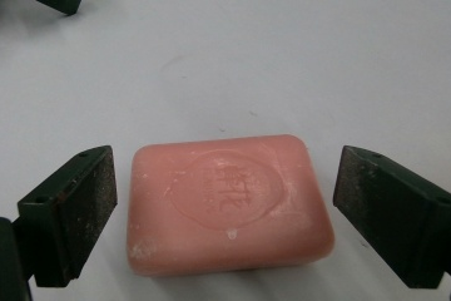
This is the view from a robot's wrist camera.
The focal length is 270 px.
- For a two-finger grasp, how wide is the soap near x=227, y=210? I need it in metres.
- About 0.052 m.
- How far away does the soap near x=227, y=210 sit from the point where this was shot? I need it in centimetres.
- About 10.3 cm.
